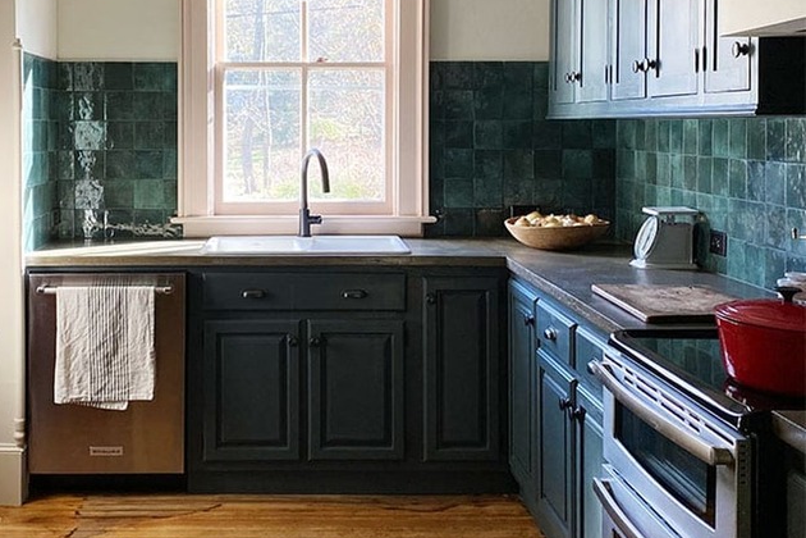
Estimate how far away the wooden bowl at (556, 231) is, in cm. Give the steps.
Edge pixels: (504, 225), (607, 232)
Physical span: about 38.7 cm
Apparent span = sqrt((607 - 504)^2 + (232 - 225)^2) = 103 px
Focal length: about 990 px
Depth = focal length * physical span / apparent span = 990 * 38.7 / 103 = 372.0 cm
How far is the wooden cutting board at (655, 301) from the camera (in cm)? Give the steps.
Edge pixels: (596, 297), (733, 297)
Physical span: about 36.0 cm
Apparent span = 733 - 596 = 137 px
Depth = focal length * physical span / apparent span = 990 * 36.0 / 137 = 260.1 cm
